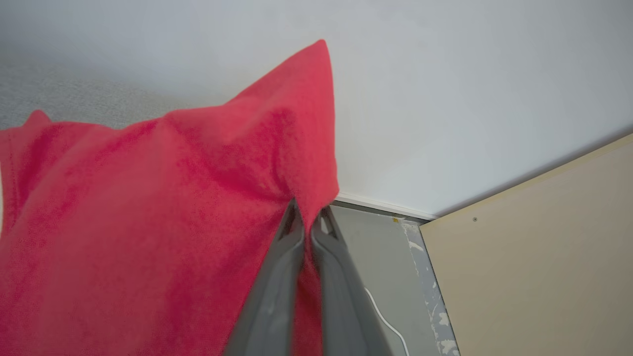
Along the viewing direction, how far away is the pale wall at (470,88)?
about 0.382 m
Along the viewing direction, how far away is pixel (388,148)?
about 0.481 m
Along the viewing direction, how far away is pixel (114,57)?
about 0.288 m
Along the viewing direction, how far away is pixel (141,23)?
about 0.262 m
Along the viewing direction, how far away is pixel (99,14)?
about 0.249 m
